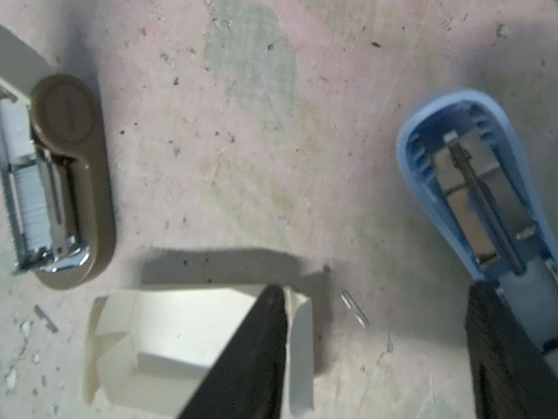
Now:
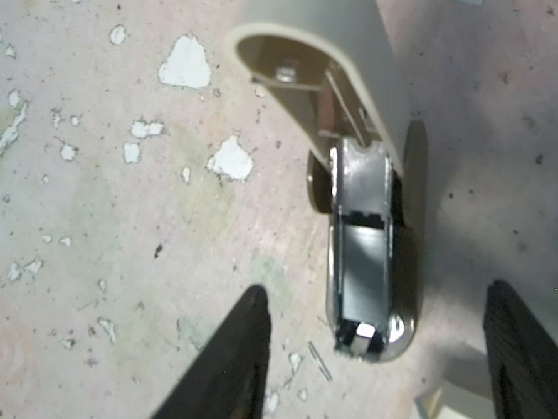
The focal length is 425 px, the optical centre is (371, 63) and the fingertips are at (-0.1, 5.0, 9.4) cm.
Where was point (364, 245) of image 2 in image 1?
[28, 180]
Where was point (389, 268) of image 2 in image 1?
[52, 192]
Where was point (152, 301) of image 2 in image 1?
out of view
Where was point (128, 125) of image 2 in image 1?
out of view
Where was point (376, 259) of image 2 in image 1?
[39, 188]
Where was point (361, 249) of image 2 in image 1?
[32, 185]
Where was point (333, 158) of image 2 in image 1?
out of view
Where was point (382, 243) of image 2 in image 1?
[42, 173]
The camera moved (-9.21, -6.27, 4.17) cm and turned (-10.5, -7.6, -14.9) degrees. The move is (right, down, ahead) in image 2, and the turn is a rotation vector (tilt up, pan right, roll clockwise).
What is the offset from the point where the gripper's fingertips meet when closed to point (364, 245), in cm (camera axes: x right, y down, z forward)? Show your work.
Match in image 1: (28, 180)
Lens distortion: small
Without the rotation = (28, 180) rotated by (10.5, 7.6, 14.9) degrees = (109, 19)
Disparity in x = 109 - 364 = -255 px
Pixels from centre = 109 - 371 = -262 px
Depth = (focal length × move right - pixels from centre × move ahead) / disparity = (425 × (-9.21) - (-262) × 4.17) / (-255) = (-3914.25 - (-1092.54)) / (-255) = -2821.71 / (-255) = 11.1 cm
Right of the camera ≈ -0.2 cm
Down from the camera ≈ 4.4 cm
From the fingertips = (right, down, depth) - fingertips = (-0.2, 4.4, 11.1) - (-0.1, 5.0, 9.4) = (-0.1, -0.6, 1.7) cm
Between the fingers? no
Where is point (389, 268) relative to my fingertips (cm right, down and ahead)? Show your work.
Match in image 1: (52, 192)
Lens distortion: small
Without the rotation = (52, 192) rotated by (10.5, 7.6, 14.9) degrees = (127, 35)
Disparity in x = 127 - 389 = -262 px
Pixels from centre = 127 - 371 = -244 px
Depth = (focal length × move right - pixels from centre × move ahead) / disparity = (425 × (-9.21) - (-244) × 4.17) / (-262) = (-3914.25 - (-1017.48)) / (-262) = -2896.77 / (-262) = 11.1 cm
Right of the camera ≈ 0.5 cm
Down from the camera ≈ 5.0 cm
From the fingertips = (right, down, depth) - fingertips = (0.5, 5.0, 11.1) - (-0.1, 5.0, 9.4) = (0.6, 0.0, 1.7) cm
Between the fingers? maybe
